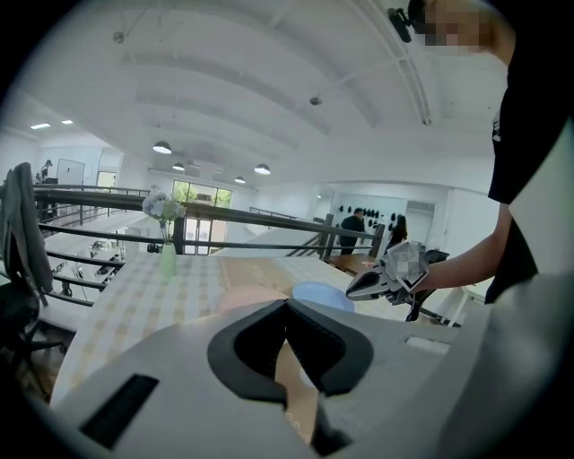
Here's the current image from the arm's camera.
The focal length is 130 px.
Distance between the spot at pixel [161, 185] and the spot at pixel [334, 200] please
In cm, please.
Roughly 672.6 centimeters in a straight line.
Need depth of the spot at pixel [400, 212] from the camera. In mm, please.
3136 millimeters, roughly.
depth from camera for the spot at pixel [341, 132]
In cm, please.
I'd say 304.4 centimeters.
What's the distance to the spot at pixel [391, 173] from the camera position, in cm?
Depth: 236.6 centimeters.
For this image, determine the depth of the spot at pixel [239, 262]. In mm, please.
722 millimeters from the camera.
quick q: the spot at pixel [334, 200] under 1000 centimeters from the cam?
Yes.
